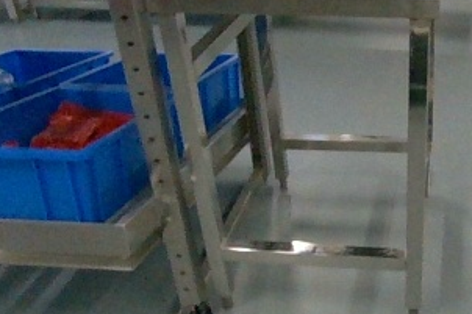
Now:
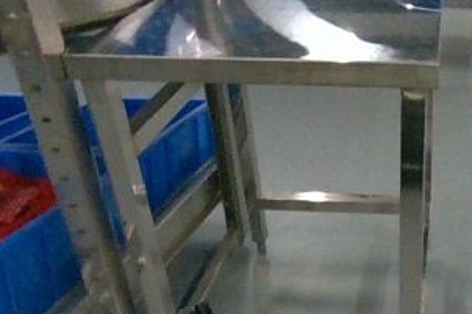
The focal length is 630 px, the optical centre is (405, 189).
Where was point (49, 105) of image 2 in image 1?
[133, 32]
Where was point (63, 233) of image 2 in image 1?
[136, 141]
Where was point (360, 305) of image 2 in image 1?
[370, 229]
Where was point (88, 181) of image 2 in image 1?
[158, 97]
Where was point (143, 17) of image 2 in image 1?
out of view
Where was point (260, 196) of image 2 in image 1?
[283, 137]
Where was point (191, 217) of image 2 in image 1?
[221, 155]
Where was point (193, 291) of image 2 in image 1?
[227, 215]
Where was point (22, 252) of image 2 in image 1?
[105, 154]
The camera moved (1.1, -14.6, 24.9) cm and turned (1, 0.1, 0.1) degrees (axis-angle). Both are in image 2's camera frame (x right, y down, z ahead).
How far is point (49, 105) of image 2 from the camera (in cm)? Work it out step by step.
Same point in image 1: (133, 32)
Lens distortion: small
Without the rotation = (133, 32) rotated by (-1, -0.1, -0.1) degrees = (133, 44)
Parallax in x = 133 - 49 = 84 px
Pixels from centre = 133 - 405 = -272 px
Depth = (focal length * move right - pixels from centre * move ahead) / parallax = (630 * 1.1 - (-272) * 24.9) / 84 = (693 - (-6772.8)) / 84 = 7465.8 / 84 = 88.9 cm
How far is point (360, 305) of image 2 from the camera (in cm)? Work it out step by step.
Same point in image 1: (370, 229)
Lens distortion: small
Without the rotation = (370, 229) rotated by (-1, -0.1, -0.1) degrees = (369, 240)
Parallax in y = 240 - 305 = -65 px
Pixels from centre = 240 - 189 = 51 px
Depth = (focal length * move down - pixels from centre * move ahead) / parallax = (630 * (-14.6) - 51 * 24.9) / (-65) = (-9198 - 1269.9) / (-65) = -10467.9 / (-65) = 161.0 cm
